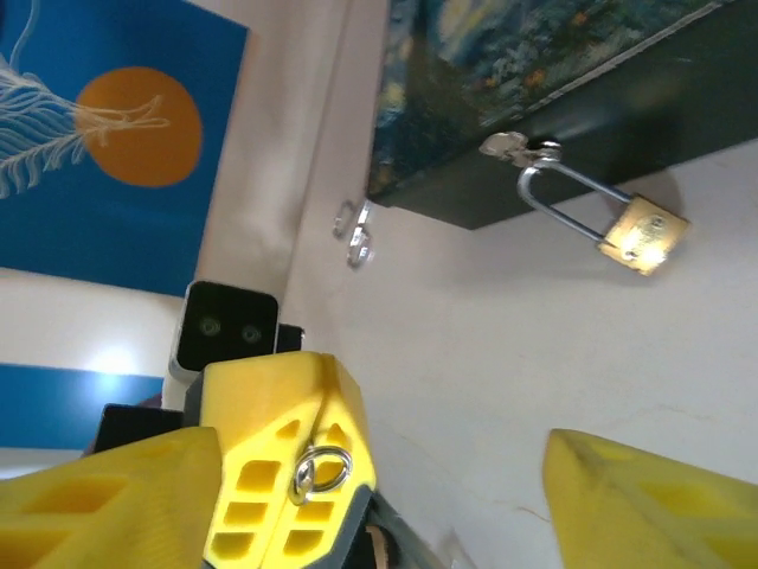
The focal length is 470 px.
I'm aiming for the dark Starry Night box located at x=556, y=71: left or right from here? right
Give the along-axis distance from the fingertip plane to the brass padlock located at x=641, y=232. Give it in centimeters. 12.5 cm
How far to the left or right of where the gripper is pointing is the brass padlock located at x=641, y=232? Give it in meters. 0.114 m to the right
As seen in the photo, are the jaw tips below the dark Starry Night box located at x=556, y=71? yes
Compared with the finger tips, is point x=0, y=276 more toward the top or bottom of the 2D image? top
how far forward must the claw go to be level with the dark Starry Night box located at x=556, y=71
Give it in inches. 5.0 in
